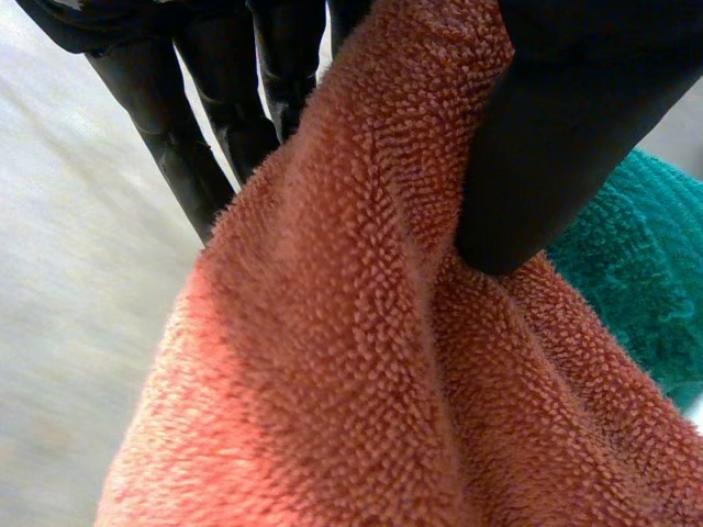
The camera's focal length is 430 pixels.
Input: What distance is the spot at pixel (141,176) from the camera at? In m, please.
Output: About 0.637 m.
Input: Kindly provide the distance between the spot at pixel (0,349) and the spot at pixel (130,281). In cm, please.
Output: approx 16.6 cm
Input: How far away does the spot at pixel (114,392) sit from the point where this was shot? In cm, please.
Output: I'd estimate 56.8 cm.
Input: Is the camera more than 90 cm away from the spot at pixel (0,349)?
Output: No.
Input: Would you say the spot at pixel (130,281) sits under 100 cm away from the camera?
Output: Yes.
